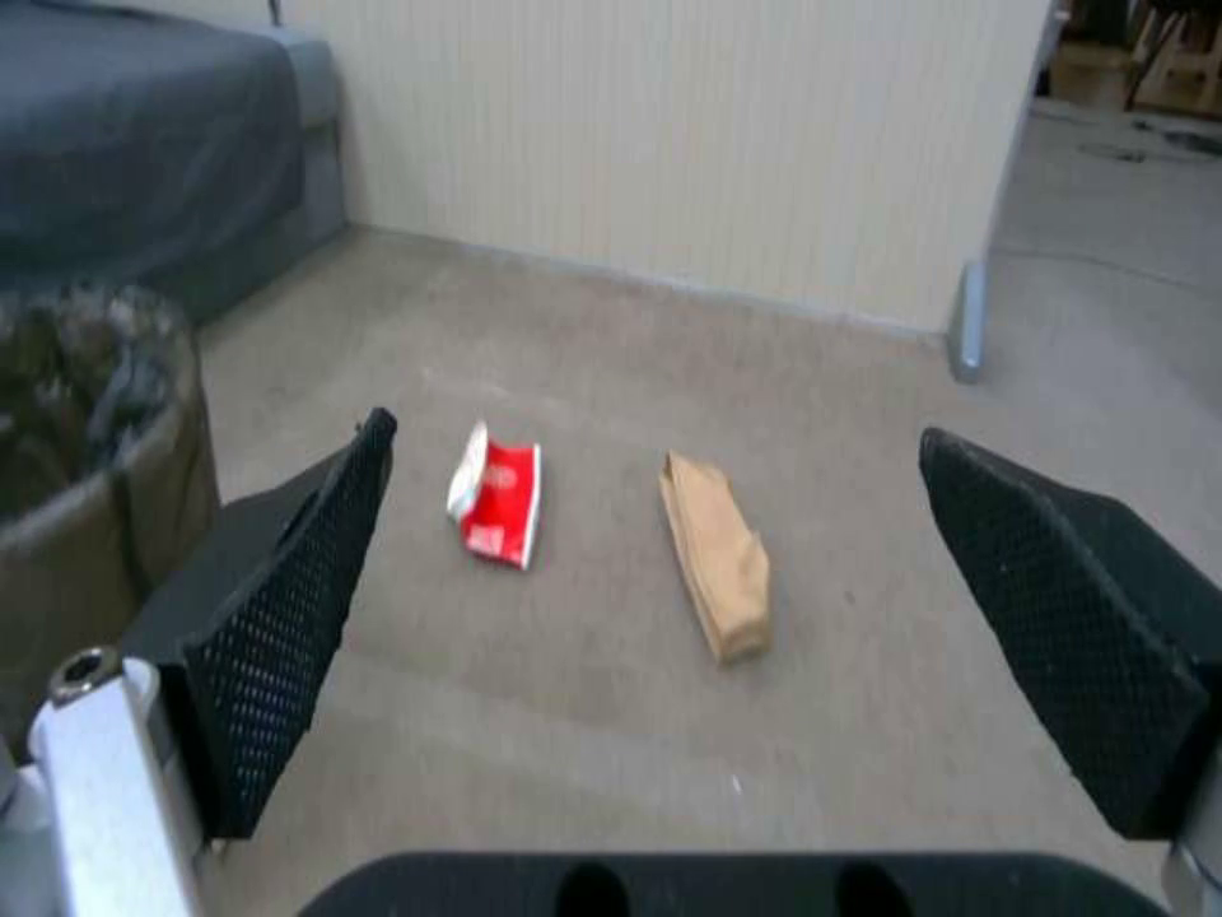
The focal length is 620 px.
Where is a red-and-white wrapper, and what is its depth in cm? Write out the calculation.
Location: (494, 488)
Opposite edges: (453, 478), (538, 507)
Size in the image = sqrt((538 - 453)^2 + (507 - 478)^2) = 90 px
Actual size ≈ 10.0 cm
Depth = focal length * actual size / size in the image = 620 * 10.0 / 90 = 68.9 cm
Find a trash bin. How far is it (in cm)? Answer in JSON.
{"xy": [108, 473], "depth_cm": 30.7}
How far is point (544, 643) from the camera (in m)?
0.606
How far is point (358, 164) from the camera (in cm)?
128.5
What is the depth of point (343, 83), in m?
1.228
